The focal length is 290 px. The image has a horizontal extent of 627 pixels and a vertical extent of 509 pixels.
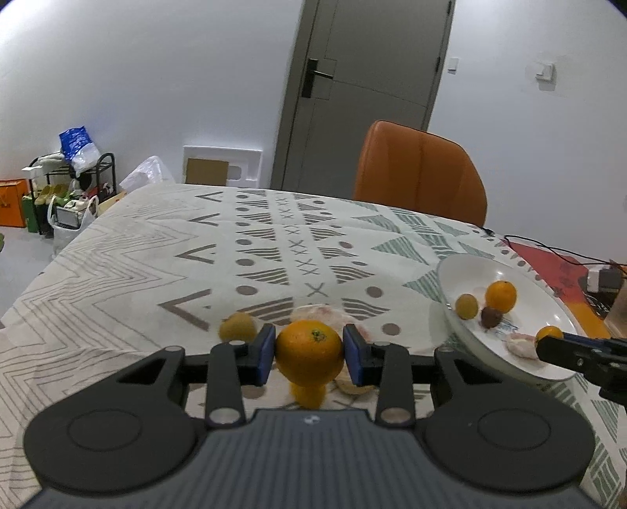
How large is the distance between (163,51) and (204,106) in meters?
0.440

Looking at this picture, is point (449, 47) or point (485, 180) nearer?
point (485, 180)

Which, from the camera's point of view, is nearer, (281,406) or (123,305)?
(281,406)

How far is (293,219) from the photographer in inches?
15.79

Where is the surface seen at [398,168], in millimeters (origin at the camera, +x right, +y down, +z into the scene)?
(237, -251, 737)

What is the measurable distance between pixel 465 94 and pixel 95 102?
2123 millimetres

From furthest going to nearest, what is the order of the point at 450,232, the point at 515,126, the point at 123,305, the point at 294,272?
the point at 515,126 > the point at 450,232 > the point at 294,272 > the point at 123,305

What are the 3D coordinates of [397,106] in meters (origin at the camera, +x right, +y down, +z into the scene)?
(0.518, -0.924, 1.511)

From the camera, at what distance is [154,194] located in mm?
403

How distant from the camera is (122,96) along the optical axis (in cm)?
122.0

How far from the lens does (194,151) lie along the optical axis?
4.813ft

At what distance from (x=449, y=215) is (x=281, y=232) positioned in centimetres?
66.9

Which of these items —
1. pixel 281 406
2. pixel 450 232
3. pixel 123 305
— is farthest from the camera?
pixel 450 232

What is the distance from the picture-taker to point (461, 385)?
6.5 centimetres

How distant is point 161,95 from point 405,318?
169.2 centimetres

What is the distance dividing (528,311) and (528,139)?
99.7cm

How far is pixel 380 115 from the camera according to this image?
5.017 feet

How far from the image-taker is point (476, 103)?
114.4 cm

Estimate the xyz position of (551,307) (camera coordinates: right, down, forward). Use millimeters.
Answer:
(309, 60, 277)

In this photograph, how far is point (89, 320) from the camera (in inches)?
7.08

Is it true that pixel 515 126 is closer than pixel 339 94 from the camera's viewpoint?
Yes

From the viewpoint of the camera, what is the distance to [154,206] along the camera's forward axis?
0.365 m

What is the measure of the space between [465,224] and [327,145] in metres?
1.215
